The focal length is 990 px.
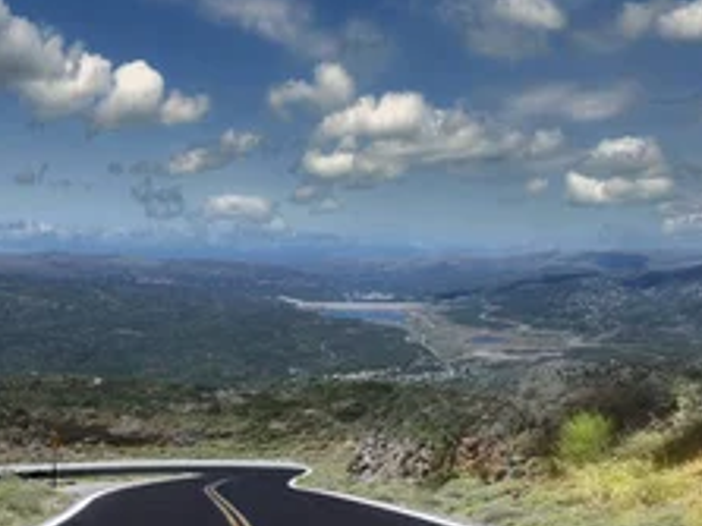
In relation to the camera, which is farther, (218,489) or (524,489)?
(218,489)

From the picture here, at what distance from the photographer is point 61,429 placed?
75040mm

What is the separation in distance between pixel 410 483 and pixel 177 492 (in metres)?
8.65

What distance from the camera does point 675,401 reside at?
2279 centimetres

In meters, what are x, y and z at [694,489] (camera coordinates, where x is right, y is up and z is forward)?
(5.48, -3.67, 16.19)

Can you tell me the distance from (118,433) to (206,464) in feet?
55.2

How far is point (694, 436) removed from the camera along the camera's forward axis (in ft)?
63.3

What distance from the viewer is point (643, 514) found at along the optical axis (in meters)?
15.7

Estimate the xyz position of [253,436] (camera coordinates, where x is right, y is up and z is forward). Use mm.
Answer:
(-7888, -13914, 78106)

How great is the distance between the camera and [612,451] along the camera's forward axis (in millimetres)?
21664

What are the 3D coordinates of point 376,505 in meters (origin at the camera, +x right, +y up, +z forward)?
(0.58, -5.94, 23.99)

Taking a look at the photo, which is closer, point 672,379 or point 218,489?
point 672,379

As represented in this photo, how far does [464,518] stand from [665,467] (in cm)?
395

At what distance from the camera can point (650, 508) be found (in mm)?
16212

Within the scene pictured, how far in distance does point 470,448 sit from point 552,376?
4333 mm

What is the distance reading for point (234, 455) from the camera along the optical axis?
71.6 m

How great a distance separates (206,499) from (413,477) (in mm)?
6385

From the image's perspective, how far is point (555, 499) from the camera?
19018mm

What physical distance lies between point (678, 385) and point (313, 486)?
1655cm

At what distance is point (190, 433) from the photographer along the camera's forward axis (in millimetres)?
78133
